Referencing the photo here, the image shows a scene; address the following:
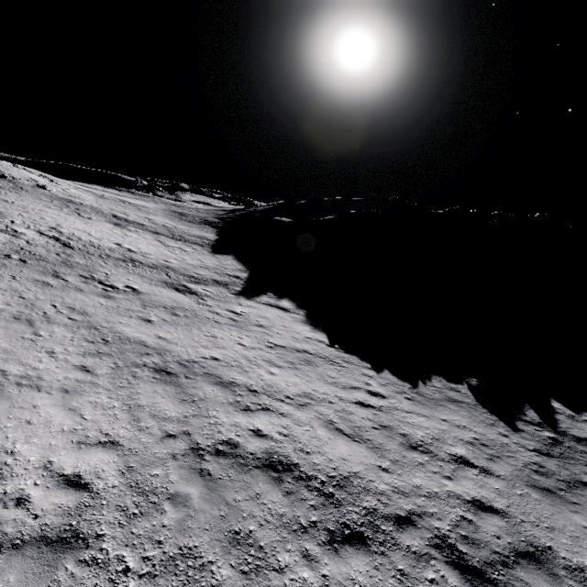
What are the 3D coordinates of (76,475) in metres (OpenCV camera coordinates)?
(-4.40, 3.69, 5.95)

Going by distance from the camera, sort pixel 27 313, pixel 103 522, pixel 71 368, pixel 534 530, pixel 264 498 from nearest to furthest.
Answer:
pixel 103 522, pixel 264 498, pixel 534 530, pixel 71 368, pixel 27 313

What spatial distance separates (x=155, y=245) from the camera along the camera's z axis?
28.3 metres

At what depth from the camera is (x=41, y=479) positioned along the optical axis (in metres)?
5.70

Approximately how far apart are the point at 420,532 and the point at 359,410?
13.1 feet

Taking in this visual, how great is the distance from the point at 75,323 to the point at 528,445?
1683 centimetres

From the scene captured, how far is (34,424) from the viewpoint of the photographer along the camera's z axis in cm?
678

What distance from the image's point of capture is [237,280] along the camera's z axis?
24.0 metres

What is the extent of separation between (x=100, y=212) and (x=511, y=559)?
44.4m

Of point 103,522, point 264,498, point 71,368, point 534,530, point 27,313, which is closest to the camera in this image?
point 103,522

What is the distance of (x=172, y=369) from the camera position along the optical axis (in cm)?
1014

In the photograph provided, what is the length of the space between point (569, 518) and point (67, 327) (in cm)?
1625

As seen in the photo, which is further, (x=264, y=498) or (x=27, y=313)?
(x=27, y=313)

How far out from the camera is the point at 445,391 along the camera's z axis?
1240cm

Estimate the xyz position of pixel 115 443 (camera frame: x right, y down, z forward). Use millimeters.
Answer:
(-4198, 3529, 6906)

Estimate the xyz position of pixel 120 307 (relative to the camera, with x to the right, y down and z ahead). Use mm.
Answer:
(-8095, 666, 13742)

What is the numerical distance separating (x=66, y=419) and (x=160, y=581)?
14.6ft

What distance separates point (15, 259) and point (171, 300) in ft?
27.0

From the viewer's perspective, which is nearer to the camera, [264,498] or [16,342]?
[264,498]

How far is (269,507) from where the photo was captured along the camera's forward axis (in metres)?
6.20

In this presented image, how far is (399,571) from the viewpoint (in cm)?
550

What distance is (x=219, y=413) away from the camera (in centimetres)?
863

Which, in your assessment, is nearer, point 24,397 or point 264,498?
point 264,498
